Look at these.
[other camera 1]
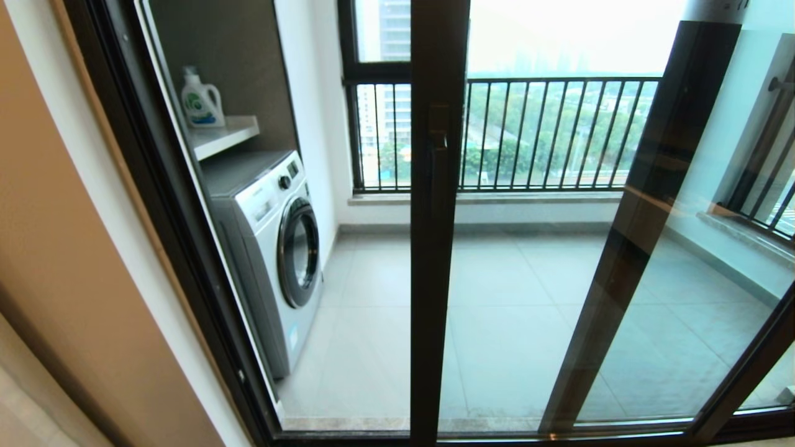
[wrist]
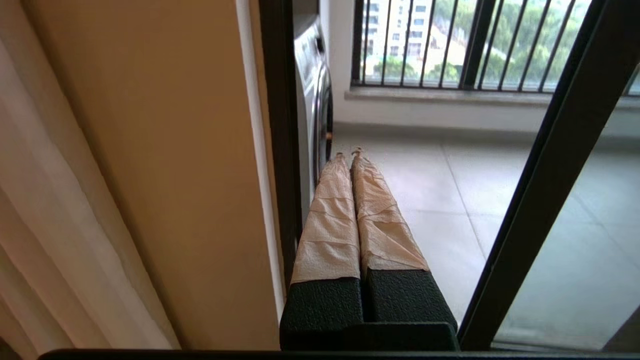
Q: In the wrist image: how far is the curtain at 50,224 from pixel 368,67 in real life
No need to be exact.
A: Estimated: 78in.
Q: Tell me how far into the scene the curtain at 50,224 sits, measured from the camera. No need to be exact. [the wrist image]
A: It's roughly 19in from the lens.
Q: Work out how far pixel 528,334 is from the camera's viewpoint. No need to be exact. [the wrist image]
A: Approximately 44in.
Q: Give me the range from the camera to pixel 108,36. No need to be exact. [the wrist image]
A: Looks like 19in.
